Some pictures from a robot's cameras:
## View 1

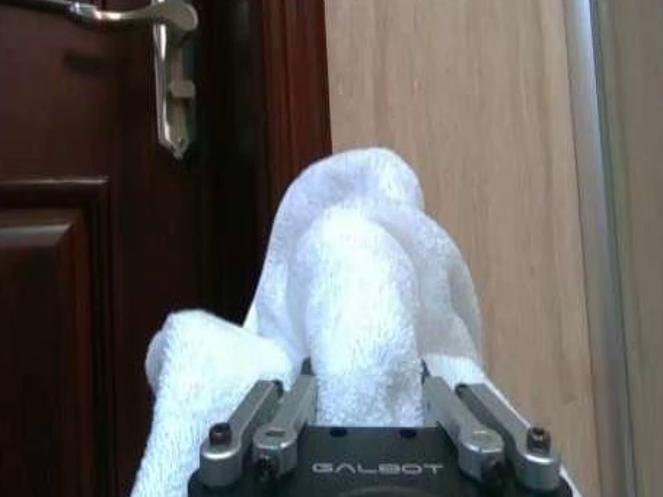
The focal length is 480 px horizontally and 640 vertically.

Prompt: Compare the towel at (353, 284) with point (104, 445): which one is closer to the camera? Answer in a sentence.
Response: When the towel at (353, 284) and point (104, 445) are compared by distance to the camera, the closer is the towel at (353, 284).

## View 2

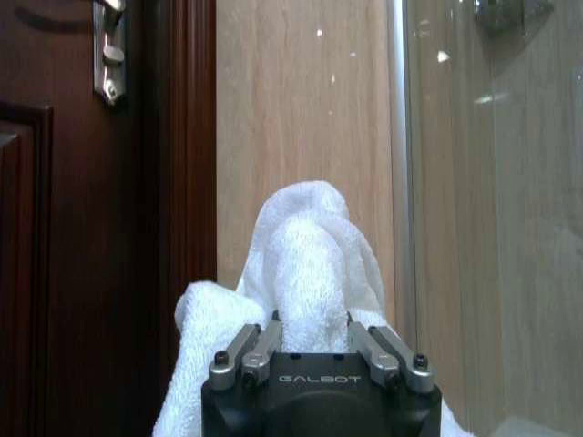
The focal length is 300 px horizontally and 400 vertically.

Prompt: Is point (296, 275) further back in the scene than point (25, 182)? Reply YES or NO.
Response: NO

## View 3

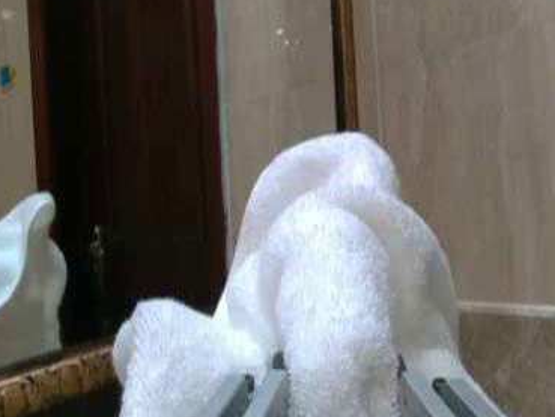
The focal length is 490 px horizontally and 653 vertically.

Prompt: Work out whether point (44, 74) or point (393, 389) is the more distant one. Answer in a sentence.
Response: When point (44, 74) and point (393, 389) are compared by camera distance, the farther is point (44, 74).

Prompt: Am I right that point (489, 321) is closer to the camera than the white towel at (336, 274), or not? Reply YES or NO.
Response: NO

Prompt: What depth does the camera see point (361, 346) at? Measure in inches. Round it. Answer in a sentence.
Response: Relative to the camera, point (361, 346) sits at a depth of 7 inches.

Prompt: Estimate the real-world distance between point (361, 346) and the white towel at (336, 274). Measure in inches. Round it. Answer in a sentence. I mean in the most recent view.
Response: As the crow flies, point (361, 346) to the white towel at (336, 274) is 1 inch.

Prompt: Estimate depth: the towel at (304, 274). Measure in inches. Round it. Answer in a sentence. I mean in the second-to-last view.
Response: In camera coordinates, the towel at (304, 274) has a depth of 8 inches.

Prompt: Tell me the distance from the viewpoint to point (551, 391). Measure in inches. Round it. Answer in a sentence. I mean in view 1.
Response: Looking through the camera, point (551, 391) is about 28 inches away.

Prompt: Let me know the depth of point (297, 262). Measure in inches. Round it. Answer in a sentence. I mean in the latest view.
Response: Point (297, 262) appears at a camera distance of 9 inches.

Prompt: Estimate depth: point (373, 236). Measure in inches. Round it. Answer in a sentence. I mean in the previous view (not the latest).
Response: From where the picture was taken, point (373, 236) is about 28 inches away.

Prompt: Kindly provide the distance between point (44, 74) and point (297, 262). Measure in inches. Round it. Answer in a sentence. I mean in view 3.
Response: Point (44, 74) and point (297, 262) are 54 inches apart.

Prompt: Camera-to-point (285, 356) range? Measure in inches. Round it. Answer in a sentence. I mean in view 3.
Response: The picture puts point (285, 356) at a depth of 8 inches.

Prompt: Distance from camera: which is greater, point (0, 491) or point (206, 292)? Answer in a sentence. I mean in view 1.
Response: Depth comparison of point (0, 491) and point (206, 292): the farther is point (206, 292).

